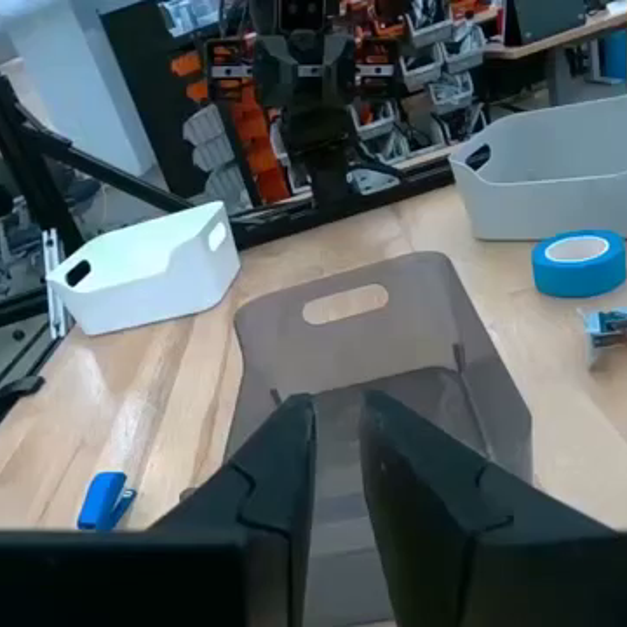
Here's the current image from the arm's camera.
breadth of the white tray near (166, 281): 0.203 m.
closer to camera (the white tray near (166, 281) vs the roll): The roll.
